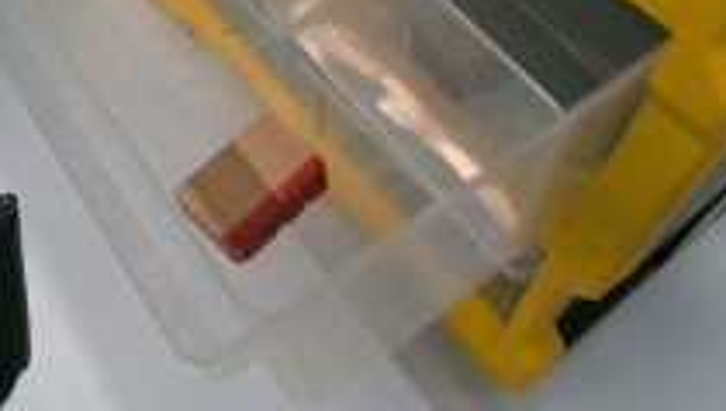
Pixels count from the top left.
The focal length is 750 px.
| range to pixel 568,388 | 31.6 centimeters |
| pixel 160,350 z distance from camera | 31.7 centimeters |
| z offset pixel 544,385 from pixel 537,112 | 16.2 centimeters |
